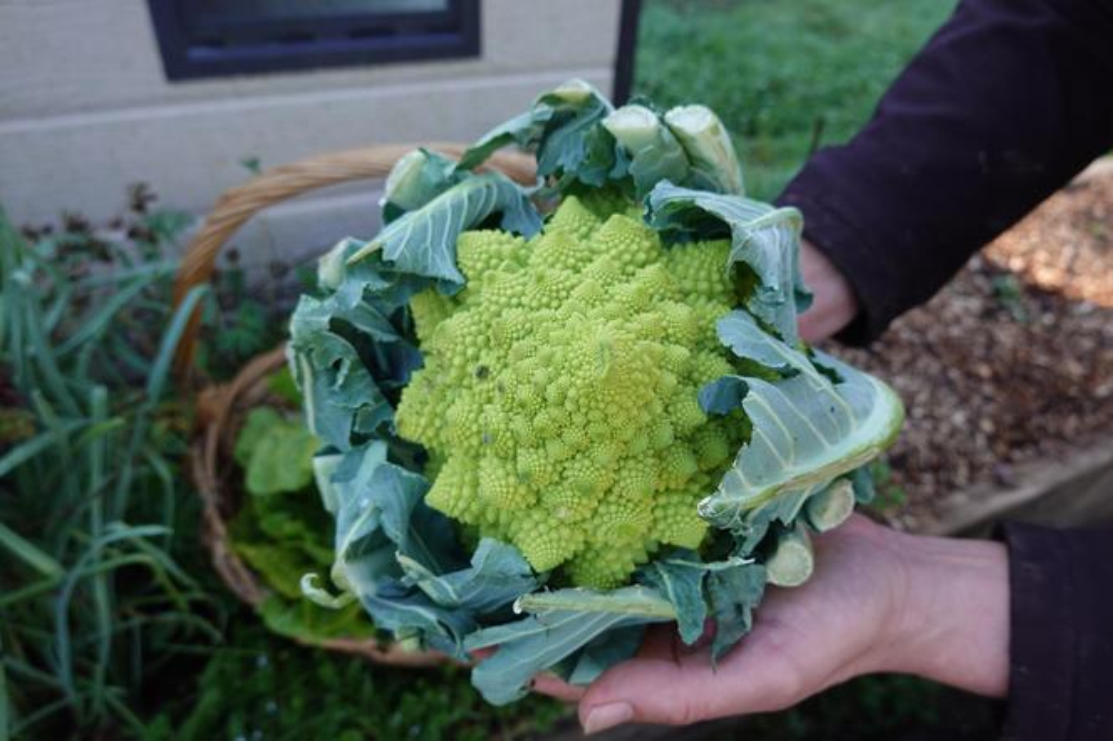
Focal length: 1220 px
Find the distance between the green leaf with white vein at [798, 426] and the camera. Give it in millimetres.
approx. 543 mm
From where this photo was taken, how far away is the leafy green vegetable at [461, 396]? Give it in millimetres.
approx. 586 mm
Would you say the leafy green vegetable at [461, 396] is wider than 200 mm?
yes
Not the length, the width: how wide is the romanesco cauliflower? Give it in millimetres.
approx. 156 mm
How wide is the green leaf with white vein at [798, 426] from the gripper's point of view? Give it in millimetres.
approx. 87 mm
